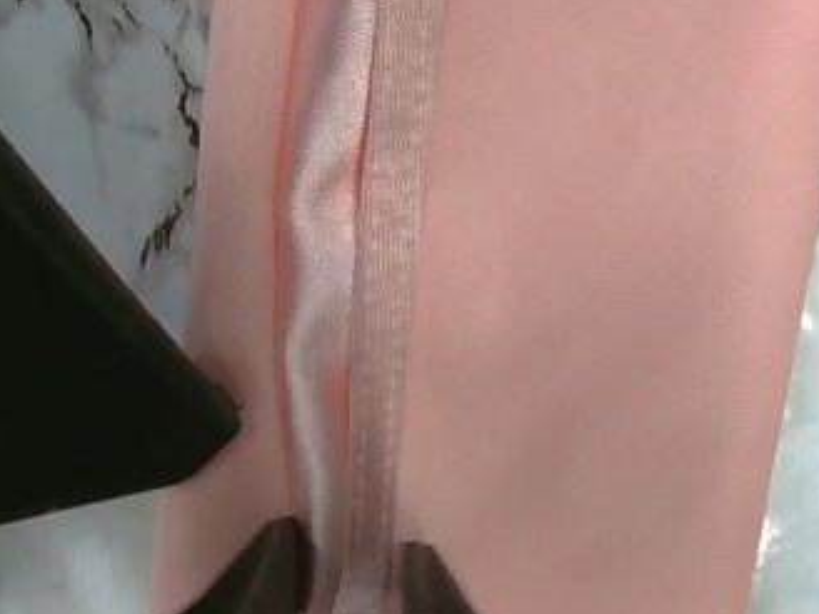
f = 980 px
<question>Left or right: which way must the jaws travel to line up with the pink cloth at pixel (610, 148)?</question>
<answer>right</answer>
